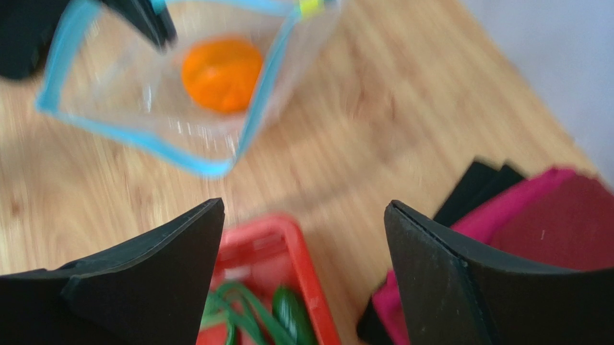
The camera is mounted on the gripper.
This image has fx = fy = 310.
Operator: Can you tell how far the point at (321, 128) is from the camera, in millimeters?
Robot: 342 mm
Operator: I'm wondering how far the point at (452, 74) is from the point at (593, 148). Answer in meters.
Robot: 0.145 m
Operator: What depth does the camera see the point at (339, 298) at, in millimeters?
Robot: 297 mm
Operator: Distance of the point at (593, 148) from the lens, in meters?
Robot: 0.284 m
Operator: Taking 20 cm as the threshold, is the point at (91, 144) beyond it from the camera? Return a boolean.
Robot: true
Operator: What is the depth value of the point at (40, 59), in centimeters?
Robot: 41.6 cm
